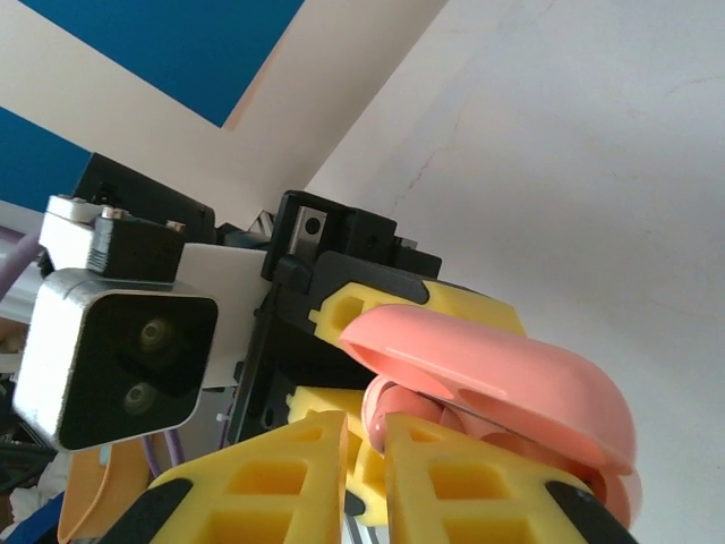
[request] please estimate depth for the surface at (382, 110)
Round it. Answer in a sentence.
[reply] The camera sees the surface at (382, 110) at a depth of 0.57 metres.
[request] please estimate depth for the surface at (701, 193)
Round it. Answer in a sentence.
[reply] The camera sees the surface at (701, 193) at a depth of 0.26 metres.
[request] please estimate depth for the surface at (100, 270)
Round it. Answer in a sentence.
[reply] The camera sees the surface at (100, 270) at a depth of 0.11 metres.
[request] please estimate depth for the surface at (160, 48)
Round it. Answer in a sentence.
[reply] The camera sees the surface at (160, 48) at a depth of 0.55 metres.
